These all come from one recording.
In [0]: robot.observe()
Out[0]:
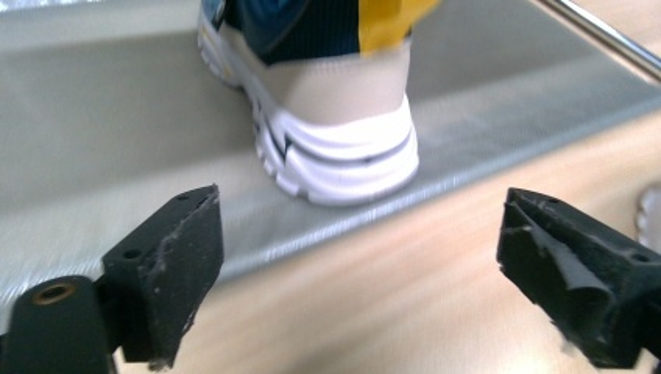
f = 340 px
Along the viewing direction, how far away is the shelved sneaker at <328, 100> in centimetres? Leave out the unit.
14.2
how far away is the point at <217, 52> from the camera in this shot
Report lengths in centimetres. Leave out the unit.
20.3
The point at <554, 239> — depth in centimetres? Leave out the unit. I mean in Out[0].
7.6
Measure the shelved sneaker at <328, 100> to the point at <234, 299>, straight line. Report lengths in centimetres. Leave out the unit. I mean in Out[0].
9.4
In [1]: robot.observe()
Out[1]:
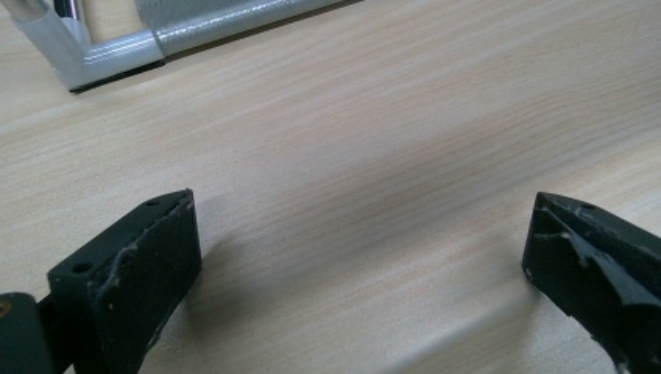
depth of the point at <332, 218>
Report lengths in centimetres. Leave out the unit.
10.4
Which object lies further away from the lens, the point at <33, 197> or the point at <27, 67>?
point at <27, 67>
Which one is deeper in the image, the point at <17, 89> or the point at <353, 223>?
point at <17, 89>
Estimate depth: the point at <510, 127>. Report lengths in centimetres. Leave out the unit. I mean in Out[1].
11.9
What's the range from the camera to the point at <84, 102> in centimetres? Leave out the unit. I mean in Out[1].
12.4
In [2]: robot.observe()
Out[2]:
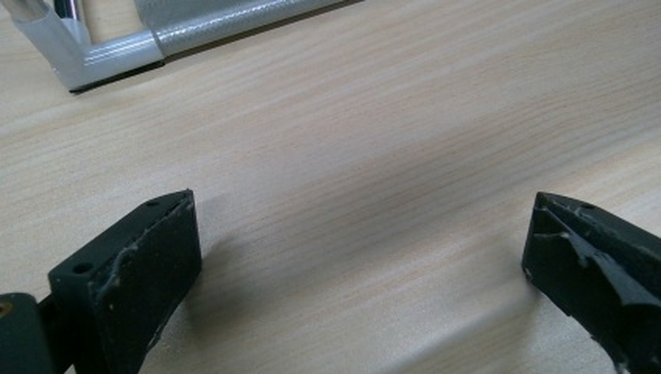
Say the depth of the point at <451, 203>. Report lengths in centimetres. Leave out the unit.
10.7
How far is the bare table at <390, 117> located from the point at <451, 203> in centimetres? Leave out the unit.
3.7
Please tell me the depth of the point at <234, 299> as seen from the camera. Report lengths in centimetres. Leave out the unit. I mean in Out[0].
14.5
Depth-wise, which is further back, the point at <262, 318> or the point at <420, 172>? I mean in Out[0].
point at <420, 172>
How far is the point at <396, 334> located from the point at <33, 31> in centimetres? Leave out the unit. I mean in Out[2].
14.1
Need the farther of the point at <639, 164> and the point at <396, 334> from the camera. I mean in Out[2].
point at <639, 164>
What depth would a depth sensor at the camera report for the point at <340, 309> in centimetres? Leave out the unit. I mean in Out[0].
14.7
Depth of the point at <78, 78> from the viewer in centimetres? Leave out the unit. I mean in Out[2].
12.0
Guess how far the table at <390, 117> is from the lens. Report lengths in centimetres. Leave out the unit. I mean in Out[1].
12.1
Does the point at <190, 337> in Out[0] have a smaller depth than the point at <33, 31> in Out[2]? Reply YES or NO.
NO
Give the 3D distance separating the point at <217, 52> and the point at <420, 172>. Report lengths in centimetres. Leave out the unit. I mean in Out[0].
14.0
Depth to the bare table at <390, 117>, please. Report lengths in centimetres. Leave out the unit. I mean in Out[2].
12.1
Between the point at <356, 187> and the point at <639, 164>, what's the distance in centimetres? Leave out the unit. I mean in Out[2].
9.6
